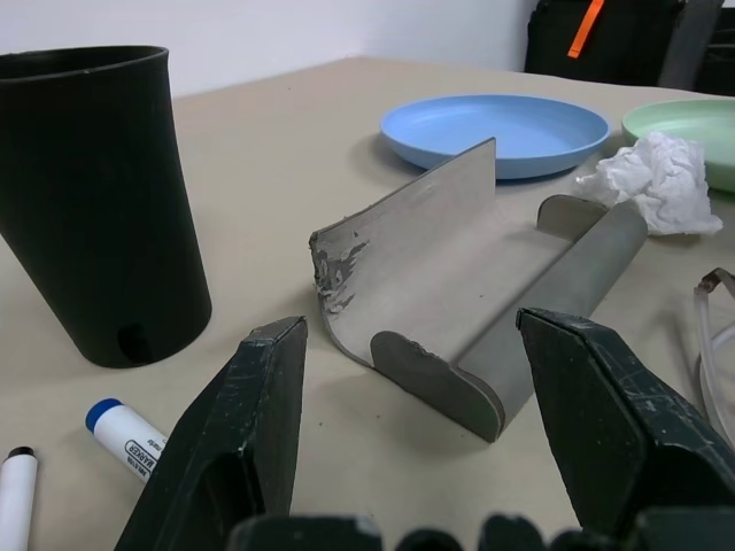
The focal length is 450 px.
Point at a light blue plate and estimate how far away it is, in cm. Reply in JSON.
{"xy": [544, 137], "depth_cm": 39.3}
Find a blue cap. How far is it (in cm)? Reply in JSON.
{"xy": [106, 404], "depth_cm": 15.4}
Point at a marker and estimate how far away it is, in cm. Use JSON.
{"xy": [116, 425], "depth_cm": 14.8}
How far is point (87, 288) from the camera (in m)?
0.159
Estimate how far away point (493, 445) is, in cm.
14.7
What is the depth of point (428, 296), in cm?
21.1
